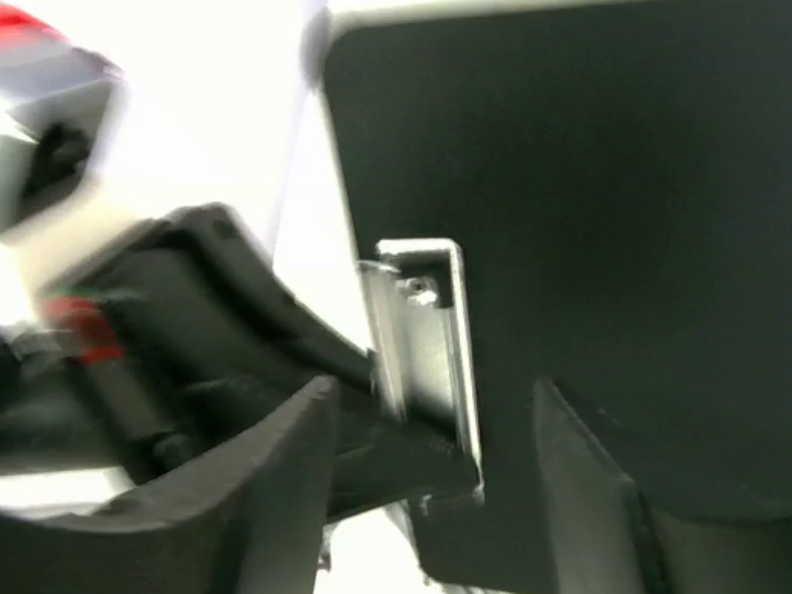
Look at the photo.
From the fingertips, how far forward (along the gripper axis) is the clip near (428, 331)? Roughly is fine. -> Around 3 cm to go.
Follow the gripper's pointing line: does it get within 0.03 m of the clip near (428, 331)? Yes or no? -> yes
